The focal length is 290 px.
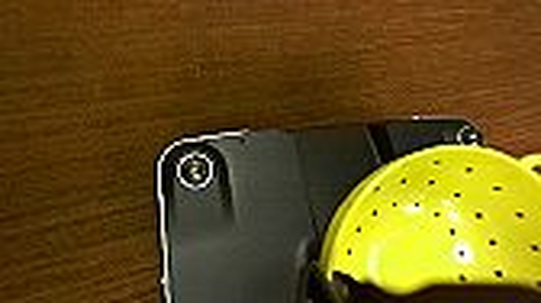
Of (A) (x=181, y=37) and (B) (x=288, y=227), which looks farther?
(A) (x=181, y=37)

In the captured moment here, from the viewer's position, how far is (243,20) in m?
0.784

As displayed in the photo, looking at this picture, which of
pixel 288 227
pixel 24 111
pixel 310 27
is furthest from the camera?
pixel 310 27

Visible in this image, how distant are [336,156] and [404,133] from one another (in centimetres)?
14.4

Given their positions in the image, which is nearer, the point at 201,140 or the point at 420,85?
the point at 201,140

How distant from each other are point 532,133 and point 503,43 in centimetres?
31.0

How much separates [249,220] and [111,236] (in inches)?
15.70

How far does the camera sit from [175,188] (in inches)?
17.19

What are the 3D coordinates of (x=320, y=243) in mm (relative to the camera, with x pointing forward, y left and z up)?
(466, -80, -147)

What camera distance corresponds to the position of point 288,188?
48.2cm

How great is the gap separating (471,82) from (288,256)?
862 millimetres

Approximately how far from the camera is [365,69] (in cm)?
87.1

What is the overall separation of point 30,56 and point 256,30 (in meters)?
0.554

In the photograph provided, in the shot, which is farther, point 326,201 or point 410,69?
point 410,69

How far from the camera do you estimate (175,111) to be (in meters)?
0.753

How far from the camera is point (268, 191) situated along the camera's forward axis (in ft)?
1.551

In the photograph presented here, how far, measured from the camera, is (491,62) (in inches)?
36.87

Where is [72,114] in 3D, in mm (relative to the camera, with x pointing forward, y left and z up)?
(696, 471, 88)

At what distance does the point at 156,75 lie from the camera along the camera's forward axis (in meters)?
0.756

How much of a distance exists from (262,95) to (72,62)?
47.8 centimetres

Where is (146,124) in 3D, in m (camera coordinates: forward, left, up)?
(0.730, 0.309, 0.068)

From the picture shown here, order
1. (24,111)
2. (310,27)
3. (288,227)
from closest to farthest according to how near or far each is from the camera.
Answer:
1. (288,227)
2. (24,111)
3. (310,27)

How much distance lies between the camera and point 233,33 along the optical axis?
2.621 feet
